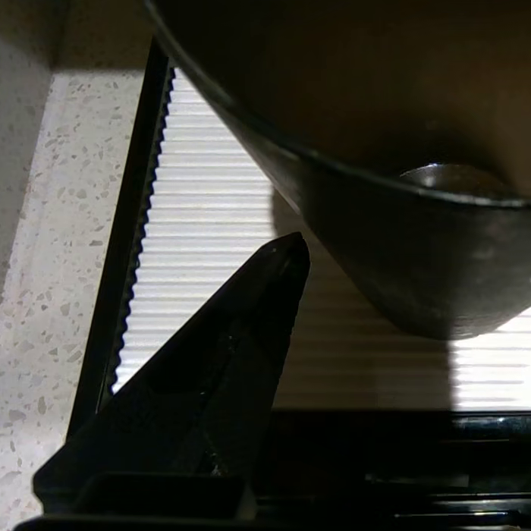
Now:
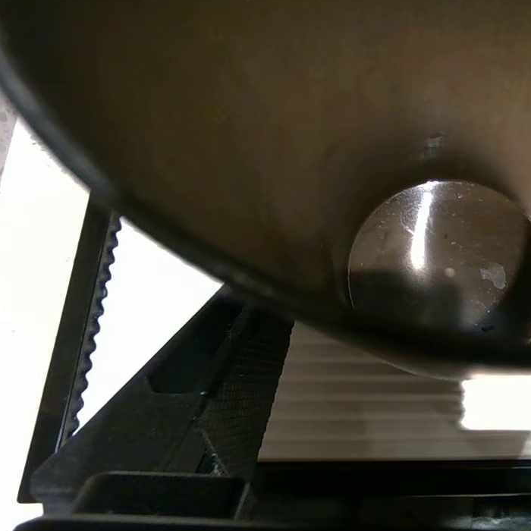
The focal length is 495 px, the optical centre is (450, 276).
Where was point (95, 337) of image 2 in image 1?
[129, 303]
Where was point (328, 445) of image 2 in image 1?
[339, 396]
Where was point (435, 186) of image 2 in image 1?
[434, 168]
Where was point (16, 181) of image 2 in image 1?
[46, 170]
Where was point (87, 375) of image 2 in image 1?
[125, 335]
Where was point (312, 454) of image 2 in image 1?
[325, 404]
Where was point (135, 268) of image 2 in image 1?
[165, 241]
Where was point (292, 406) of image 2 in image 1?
[307, 362]
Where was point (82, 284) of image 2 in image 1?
[118, 256]
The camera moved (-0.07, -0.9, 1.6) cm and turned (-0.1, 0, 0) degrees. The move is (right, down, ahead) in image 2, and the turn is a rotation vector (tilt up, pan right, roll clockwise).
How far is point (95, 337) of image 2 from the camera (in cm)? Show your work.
Same point in image 1: (129, 303)
Lens distortion: small
Without the rotation = (129, 303) rotated by (0.1, 0, 0) degrees = (129, 302)
Parallax in y = 302 - 337 = -35 px
Pixels from centre = 302 - 276 = 26 px
Depth = (focal length * move down - pixels from centre * move ahead) / parallax = (495 * (-0.9) - 26 * 1.6) / (-35) = (-445.5 - 41.6) / (-35) = -487.1 / (-35) = 13.9 cm
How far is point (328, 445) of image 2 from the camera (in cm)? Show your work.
Same point in image 1: (339, 396)
Lens distortion: small
Without the rotation = (339, 396) rotated by (0.1, 0, 0) degrees = (339, 395)
Parallax in y = 395 - 445 = -50 px
Pixels from centre = 395 - 276 = 119 px
Depth = (focal length * move down - pixels from centre * move ahead) / parallax = (495 * (-0.9) - 119 * 1.6) / (-50) = (-445.5 - 190.4) / (-50) = -635.9 / (-50) = 12.7 cm
